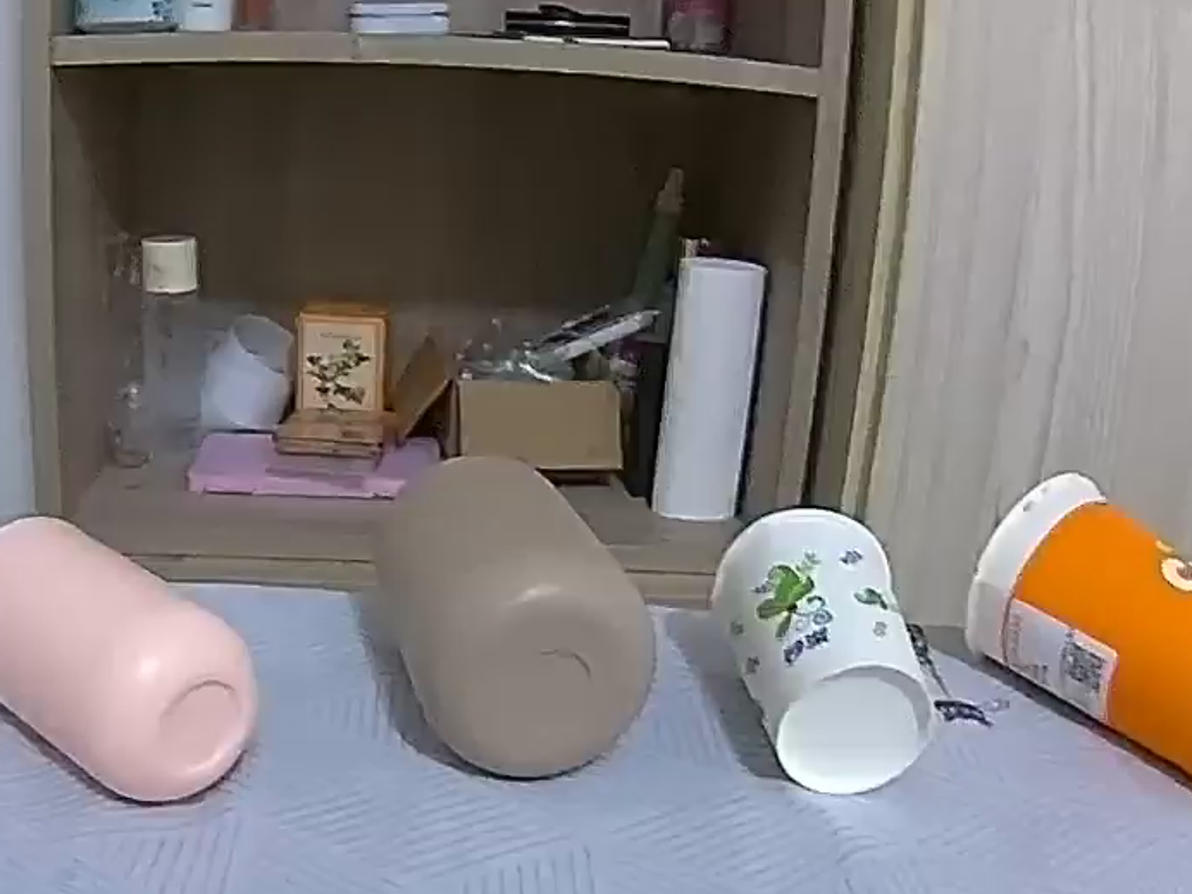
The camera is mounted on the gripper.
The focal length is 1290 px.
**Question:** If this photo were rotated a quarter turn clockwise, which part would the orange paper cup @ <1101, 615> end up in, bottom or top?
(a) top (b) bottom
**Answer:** b

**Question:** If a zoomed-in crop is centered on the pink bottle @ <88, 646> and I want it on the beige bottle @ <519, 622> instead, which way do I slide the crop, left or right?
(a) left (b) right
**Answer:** b

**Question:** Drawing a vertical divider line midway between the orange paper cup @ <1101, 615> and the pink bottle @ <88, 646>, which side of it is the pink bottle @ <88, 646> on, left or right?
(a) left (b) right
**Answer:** a

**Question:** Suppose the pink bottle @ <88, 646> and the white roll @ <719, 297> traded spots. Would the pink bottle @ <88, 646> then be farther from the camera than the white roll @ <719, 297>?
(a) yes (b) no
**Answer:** a

